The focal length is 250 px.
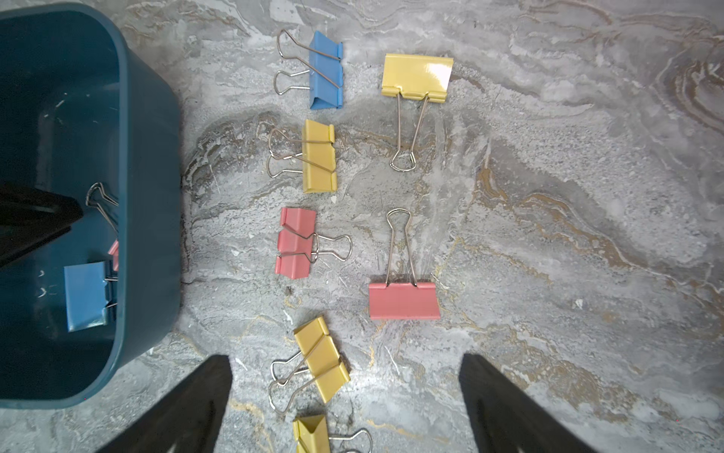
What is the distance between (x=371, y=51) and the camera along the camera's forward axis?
21.5cm

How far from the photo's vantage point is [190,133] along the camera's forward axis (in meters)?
0.228

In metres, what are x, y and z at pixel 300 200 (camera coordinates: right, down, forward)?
(-0.040, -0.018, 0.215)

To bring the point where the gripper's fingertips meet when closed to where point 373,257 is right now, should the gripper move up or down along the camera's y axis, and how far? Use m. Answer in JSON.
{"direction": "up", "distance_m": 0.025}

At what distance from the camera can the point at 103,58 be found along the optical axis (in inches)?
8.23

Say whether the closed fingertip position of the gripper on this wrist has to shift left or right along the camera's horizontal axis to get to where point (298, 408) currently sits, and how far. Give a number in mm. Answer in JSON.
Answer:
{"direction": "left", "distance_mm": 41}

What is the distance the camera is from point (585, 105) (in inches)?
7.69

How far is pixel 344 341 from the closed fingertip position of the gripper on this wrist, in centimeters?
11.8

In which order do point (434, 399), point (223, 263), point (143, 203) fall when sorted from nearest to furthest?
1. point (143, 203)
2. point (434, 399)
3. point (223, 263)

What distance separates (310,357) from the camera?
188mm

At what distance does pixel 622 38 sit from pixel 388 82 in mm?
182

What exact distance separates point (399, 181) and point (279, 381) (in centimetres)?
18.3

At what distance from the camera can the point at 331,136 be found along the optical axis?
207mm

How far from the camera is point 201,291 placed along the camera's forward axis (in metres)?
0.221

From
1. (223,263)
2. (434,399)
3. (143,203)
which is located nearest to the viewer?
(143,203)

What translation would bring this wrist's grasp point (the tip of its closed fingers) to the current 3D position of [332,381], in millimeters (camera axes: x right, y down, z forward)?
(-12, 61, 96)

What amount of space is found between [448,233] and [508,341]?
3.45 inches

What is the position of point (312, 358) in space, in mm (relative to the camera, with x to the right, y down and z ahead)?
(-26, 94, 189)

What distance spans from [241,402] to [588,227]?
0.305 m

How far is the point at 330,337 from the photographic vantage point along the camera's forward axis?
20.2cm

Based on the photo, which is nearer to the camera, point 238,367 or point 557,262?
point 557,262

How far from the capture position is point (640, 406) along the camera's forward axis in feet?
0.598

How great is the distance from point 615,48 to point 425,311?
9.39 inches

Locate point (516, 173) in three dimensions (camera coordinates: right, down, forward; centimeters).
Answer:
(13.3, -3.7, 19.8)

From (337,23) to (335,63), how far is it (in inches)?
1.56
